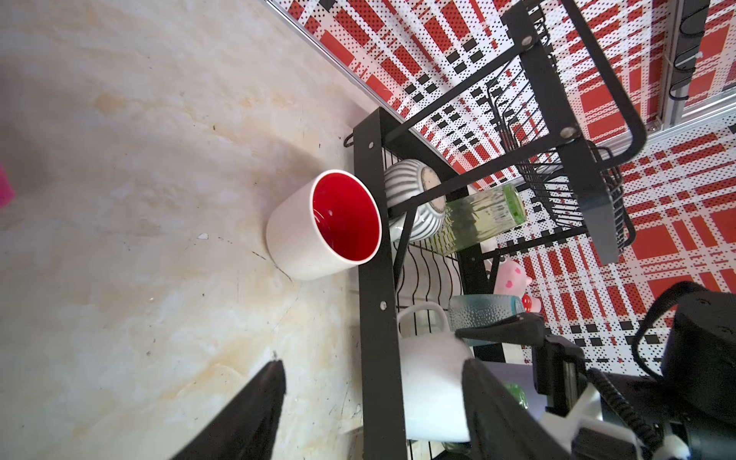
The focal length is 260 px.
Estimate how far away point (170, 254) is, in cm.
19.2
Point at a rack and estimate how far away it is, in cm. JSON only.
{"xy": [568, 170], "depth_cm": 18.7}
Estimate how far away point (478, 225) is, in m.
0.402
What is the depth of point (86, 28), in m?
0.193
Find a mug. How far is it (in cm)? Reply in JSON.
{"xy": [341, 224], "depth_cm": 28.8}
